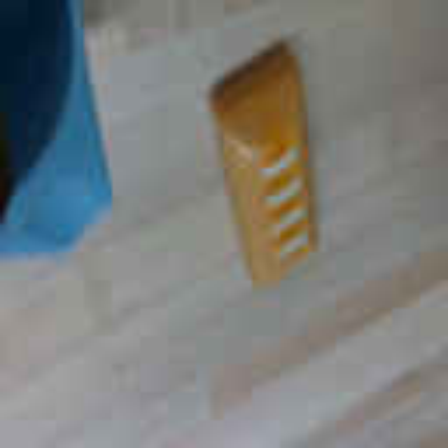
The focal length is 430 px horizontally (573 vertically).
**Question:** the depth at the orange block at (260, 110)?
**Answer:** 8.7 in.

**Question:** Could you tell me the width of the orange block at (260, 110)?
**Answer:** 1.7 in.

